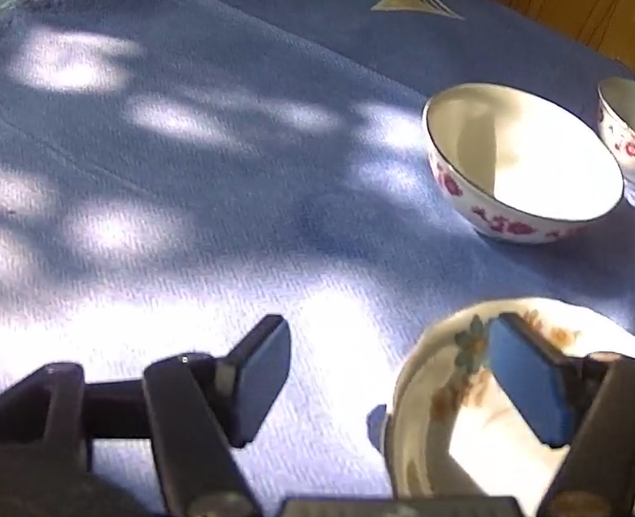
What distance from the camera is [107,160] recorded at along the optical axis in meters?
0.242

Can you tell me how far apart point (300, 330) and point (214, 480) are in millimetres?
138

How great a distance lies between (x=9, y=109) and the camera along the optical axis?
248 millimetres

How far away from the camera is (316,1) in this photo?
0.380 metres

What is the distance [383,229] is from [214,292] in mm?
76

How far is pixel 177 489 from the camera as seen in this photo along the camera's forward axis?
6.9 centimetres

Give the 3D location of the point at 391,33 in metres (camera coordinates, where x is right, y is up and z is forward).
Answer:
(0.046, 0.143, 0.368)

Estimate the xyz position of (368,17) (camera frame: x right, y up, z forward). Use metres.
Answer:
(0.031, 0.157, 0.377)

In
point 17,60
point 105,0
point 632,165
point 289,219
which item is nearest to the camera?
point 289,219

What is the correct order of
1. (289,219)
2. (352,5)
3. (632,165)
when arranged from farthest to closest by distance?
(352,5) → (632,165) → (289,219)

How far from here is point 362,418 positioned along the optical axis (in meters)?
0.191

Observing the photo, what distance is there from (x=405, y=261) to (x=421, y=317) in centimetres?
2.7

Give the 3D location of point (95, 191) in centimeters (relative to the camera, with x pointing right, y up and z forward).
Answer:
(-8.9, 2.5, 23.0)

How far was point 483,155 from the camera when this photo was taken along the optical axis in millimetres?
275

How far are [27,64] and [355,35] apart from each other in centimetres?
19.6

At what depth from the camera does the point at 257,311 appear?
0.688ft

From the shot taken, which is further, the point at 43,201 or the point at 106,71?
the point at 106,71

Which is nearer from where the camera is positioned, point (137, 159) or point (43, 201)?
point (43, 201)

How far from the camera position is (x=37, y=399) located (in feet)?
0.285

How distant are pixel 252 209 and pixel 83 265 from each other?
0.071 meters

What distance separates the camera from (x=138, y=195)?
0.767 ft

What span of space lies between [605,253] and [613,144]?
2.85 inches

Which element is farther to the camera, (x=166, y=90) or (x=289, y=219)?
(x=166, y=90)
